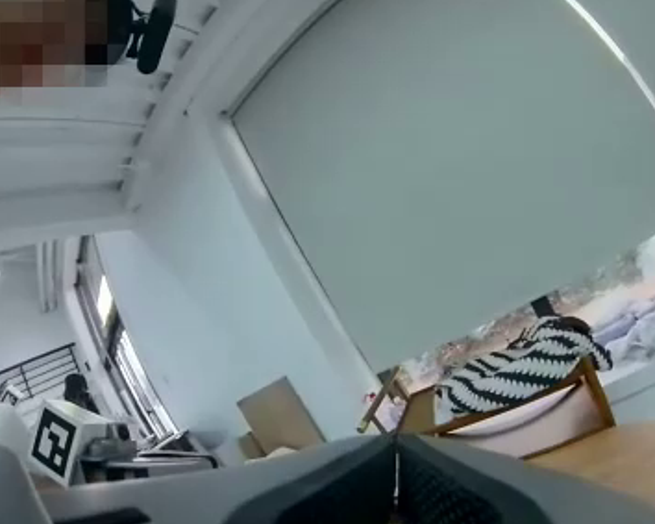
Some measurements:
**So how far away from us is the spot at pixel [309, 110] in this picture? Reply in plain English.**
The camera sees the spot at pixel [309, 110] at a depth of 146.4cm.

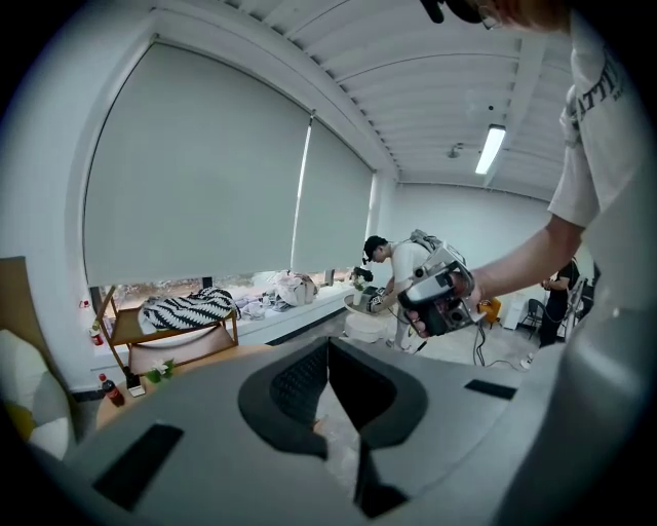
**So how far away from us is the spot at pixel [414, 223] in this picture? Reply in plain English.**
The camera sees the spot at pixel [414, 223] at a depth of 331.7cm.

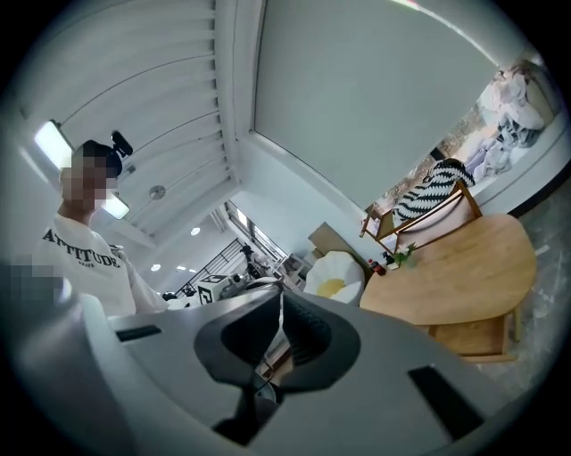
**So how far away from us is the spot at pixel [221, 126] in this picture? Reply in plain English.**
The camera sees the spot at pixel [221, 126] at a depth of 160.0cm.

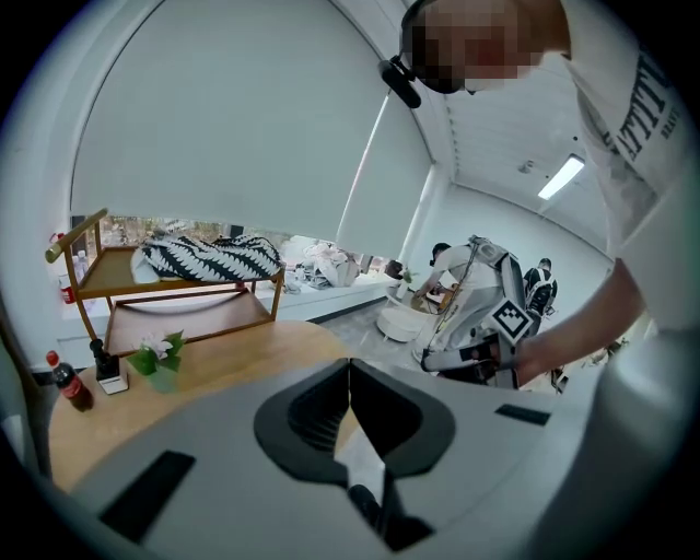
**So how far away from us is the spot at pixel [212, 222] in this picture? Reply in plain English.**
The camera sees the spot at pixel [212, 222] at a depth of 71.2cm.

